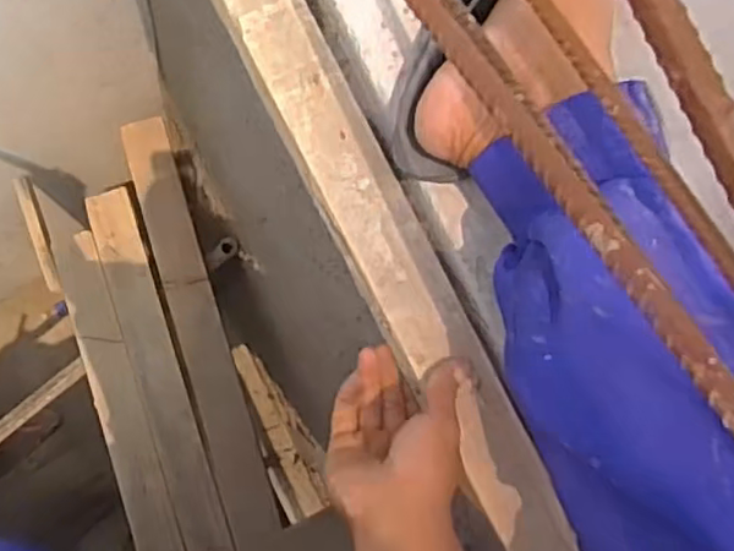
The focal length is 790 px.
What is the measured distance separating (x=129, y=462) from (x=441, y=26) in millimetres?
1539

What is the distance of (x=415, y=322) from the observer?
0.59m

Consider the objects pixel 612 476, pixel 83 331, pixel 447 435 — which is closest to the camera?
pixel 612 476

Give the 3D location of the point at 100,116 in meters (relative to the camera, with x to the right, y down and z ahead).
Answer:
(-0.613, -0.364, 1.762)

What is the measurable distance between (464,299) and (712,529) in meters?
0.24

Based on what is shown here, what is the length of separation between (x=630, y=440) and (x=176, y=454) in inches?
56.56

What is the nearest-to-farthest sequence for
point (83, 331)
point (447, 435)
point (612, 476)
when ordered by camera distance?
point (612, 476) < point (447, 435) < point (83, 331)

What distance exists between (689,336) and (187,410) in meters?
1.55

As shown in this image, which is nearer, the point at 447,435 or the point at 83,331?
the point at 447,435

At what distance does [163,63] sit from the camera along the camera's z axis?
170.6cm

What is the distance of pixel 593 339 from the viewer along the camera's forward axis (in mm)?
461

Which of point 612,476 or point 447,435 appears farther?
point 447,435

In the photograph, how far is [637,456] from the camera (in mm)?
439

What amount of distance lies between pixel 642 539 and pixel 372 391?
22.0 centimetres

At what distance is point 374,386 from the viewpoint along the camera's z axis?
60.0cm

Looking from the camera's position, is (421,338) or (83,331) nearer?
(421,338)

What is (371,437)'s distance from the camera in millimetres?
579

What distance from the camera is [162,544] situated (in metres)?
1.69

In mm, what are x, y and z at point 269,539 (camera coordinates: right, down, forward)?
(-221, 594, 1733)

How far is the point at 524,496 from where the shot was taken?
23.92 inches

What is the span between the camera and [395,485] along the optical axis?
1.639ft

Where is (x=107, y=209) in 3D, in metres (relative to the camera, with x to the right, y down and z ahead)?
(-0.606, -0.153, 1.773)
